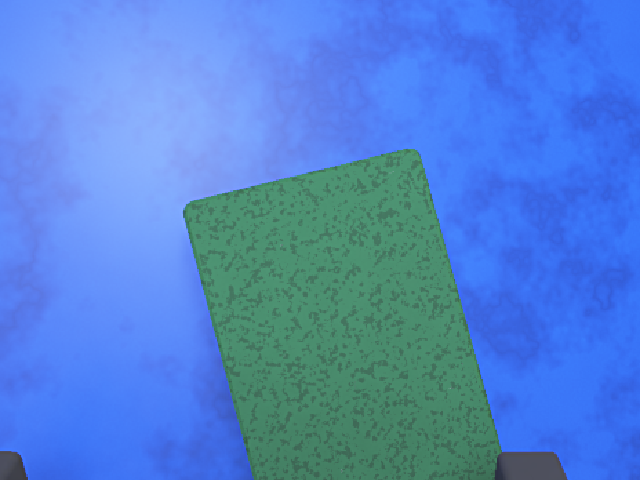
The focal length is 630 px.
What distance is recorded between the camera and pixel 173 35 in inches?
8.20

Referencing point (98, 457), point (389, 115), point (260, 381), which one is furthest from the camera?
point (389, 115)

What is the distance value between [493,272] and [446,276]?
0.049 m

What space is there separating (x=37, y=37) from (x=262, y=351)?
12.4 cm

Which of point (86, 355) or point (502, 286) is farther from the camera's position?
point (502, 286)

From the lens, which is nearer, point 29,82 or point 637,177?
point 29,82

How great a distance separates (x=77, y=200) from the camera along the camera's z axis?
200mm

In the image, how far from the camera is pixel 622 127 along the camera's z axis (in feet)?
0.774

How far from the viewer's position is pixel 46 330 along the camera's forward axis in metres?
0.196

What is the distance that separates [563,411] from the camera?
22.4 centimetres

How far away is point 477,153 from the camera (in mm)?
225

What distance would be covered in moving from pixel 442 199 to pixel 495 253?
0.090ft

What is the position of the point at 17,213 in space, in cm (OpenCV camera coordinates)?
(-9.4, -0.8, 19.6)

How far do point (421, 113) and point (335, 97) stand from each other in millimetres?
31

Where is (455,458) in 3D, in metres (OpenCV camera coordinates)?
(0.039, 0.062, 0.178)

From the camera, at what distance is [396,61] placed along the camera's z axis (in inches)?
8.72

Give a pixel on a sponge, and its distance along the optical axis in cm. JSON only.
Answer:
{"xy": [345, 335], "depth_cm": 17.5}

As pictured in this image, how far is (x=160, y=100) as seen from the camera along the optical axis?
0.206 metres
